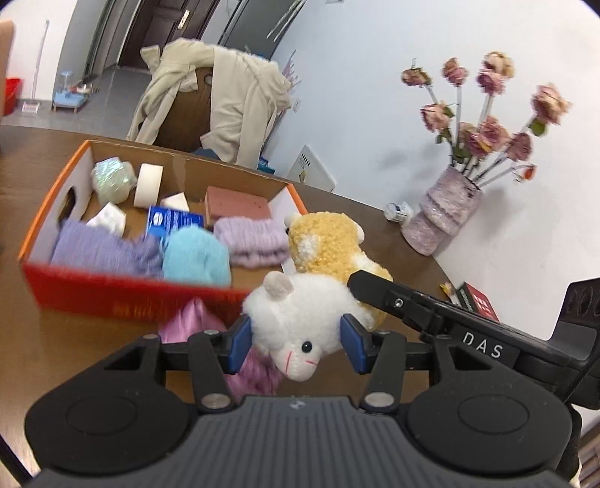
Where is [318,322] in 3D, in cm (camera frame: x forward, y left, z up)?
(14.5, -1.1, -3.8)

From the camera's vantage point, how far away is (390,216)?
2.465ft

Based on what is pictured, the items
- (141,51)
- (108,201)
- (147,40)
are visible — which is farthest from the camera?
(147,40)

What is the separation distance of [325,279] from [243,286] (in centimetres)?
19.3

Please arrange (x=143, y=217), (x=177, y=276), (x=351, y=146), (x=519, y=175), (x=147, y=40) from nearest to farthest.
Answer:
1. (x=177, y=276)
2. (x=143, y=217)
3. (x=519, y=175)
4. (x=351, y=146)
5. (x=147, y=40)

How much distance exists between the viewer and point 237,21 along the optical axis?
1968 millimetres

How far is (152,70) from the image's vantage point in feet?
2.490

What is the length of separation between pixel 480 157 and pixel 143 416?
2.215 feet

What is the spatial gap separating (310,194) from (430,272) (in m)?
0.358

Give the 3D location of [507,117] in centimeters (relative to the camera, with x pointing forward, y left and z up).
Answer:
(55.7, -58.8, 37.5)

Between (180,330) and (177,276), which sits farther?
(177,276)

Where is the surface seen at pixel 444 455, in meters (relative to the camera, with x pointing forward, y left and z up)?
(0.037, -0.028, -0.039)

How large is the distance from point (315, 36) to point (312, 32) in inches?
4.47

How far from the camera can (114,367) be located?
0.070 meters

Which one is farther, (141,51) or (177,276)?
(141,51)

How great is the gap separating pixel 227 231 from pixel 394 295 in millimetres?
240

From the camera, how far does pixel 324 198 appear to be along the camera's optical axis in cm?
64.8

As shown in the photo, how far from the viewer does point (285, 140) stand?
1715 mm

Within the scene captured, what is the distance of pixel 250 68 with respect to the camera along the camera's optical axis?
0.841 meters

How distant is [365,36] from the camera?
112.6 cm

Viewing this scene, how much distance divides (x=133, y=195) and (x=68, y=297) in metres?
0.207

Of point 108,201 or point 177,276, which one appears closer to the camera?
point 177,276

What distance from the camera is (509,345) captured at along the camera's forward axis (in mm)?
90
